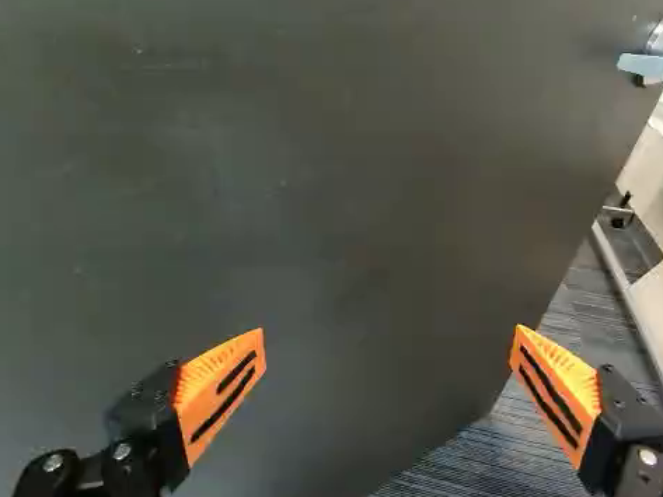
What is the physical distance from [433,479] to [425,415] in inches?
12.39

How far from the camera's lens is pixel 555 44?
0.29m

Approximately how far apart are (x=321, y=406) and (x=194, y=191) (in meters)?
0.37

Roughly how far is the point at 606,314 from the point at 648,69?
4.394ft

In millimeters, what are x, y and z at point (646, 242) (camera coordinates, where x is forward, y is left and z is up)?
(1499, -1625, 35)

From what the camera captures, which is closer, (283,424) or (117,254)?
(117,254)

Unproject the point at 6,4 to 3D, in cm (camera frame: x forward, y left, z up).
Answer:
(16.5, 14.3, 10.8)

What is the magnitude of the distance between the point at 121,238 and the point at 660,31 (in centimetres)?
56.9

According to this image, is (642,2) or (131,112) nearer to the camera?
(131,112)

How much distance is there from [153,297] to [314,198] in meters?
0.15

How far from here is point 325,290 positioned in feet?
1.16

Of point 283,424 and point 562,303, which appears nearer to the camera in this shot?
point 283,424

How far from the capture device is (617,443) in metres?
0.09

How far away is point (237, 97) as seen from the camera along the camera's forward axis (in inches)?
8.77

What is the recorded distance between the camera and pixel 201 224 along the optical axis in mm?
261

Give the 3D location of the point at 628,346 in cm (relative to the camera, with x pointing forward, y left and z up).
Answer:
(112.0, -114.7, -37.8)

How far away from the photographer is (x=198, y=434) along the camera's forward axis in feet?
0.45

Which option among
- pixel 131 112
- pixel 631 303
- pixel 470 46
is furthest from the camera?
pixel 631 303

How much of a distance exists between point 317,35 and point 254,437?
0.47 metres

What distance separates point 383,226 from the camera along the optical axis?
0.34 metres

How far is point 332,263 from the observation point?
13.26 inches

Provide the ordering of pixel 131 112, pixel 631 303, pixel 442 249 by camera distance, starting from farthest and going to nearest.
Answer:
pixel 631 303, pixel 442 249, pixel 131 112

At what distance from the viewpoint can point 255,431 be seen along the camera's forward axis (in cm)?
45.0
